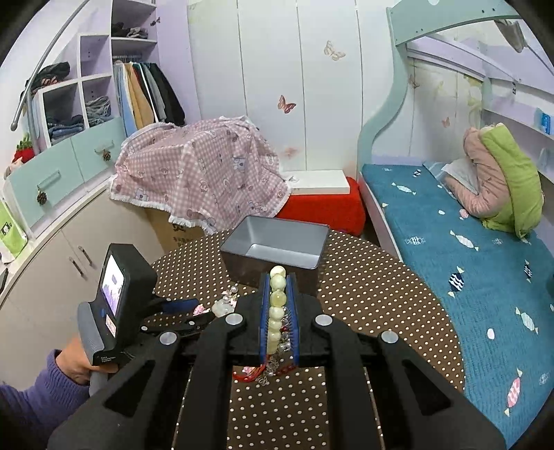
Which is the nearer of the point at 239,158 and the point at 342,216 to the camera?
the point at 239,158

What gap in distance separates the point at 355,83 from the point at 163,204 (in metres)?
1.370

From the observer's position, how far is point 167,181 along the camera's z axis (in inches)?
34.21

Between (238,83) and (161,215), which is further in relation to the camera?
(238,83)

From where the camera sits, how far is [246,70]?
114.9 centimetres

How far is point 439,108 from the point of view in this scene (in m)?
1.045

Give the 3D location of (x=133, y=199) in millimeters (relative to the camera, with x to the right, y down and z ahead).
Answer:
(-715, -129, 892)

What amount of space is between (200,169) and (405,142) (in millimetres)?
1389

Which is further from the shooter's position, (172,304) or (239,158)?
(239,158)

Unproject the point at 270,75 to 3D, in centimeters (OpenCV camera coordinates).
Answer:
(-4.3, -99.1, 116.4)

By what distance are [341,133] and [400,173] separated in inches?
19.45

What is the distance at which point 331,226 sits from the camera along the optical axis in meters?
1.369

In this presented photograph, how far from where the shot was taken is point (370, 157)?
137.9cm

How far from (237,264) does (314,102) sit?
132.3cm

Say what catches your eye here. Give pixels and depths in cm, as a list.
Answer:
- pink checked cloth [197, 177]: 80.4 cm

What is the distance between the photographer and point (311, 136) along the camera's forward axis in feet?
4.554

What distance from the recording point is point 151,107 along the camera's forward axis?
0.959 metres

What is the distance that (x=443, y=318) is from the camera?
0.215 metres
